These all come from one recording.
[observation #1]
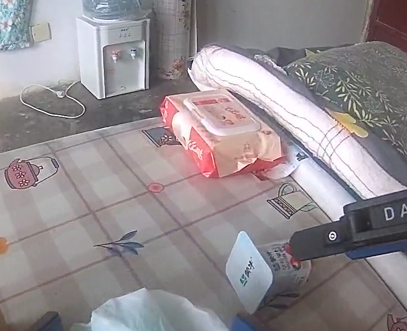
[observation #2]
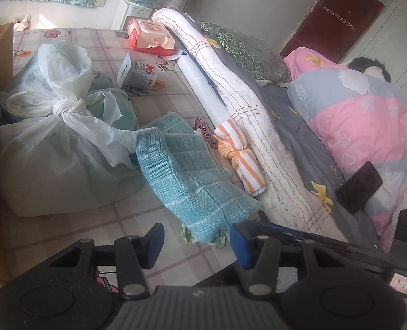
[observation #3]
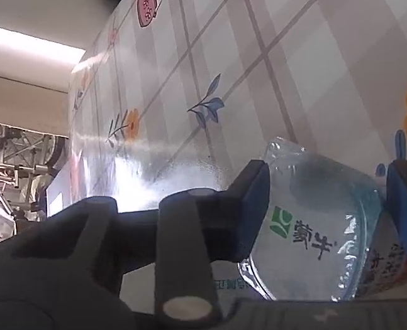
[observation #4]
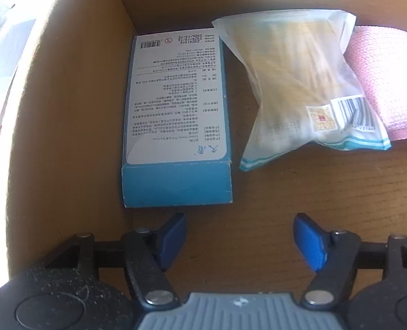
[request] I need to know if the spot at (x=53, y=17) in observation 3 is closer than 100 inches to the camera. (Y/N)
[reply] Y.
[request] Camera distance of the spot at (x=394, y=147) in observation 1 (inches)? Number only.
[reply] 18.7
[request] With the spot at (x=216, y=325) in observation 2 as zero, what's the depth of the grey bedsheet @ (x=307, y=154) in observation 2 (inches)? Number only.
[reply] 17.0
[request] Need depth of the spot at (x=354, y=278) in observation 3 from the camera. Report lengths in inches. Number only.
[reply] 4.7
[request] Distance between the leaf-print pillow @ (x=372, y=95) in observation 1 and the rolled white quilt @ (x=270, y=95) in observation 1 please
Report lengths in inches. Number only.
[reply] 6.8
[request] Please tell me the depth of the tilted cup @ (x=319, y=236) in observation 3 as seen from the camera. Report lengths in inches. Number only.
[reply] 5.0
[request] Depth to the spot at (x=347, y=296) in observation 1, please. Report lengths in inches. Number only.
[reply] 14.6
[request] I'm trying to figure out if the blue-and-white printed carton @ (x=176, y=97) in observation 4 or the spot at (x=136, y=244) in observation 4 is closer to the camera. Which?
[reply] spot at (x=136, y=244) in observation 4
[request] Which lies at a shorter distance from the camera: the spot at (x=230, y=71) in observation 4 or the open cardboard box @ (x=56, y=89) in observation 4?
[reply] open cardboard box @ (x=56, y=89) in observation 4
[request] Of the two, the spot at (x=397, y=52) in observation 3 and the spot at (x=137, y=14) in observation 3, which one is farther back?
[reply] spot at (x=137, y=14) in observation 3
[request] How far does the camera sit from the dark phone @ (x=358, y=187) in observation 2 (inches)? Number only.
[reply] 16.8
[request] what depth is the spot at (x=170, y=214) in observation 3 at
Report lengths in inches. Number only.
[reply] 3.6
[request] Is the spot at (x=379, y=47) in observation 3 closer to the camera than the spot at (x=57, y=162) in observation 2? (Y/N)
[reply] N.
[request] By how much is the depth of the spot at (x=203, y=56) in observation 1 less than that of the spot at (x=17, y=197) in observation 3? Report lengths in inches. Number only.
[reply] 55.7
